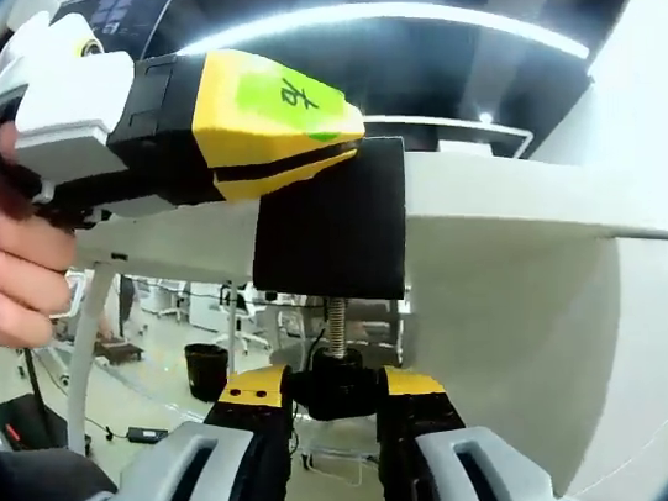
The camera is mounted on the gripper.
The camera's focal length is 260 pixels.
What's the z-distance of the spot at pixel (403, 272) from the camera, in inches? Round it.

approx. 3 inches

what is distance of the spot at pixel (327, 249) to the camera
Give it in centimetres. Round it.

approx. 8 centimetres

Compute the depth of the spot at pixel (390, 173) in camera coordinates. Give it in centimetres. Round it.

approx. 8 centimetres

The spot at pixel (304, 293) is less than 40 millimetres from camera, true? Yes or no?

no

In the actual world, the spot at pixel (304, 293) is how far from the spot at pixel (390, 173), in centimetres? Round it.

approx. 5 centimetres

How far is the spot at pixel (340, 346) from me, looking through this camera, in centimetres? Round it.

approx. 10 centimetres

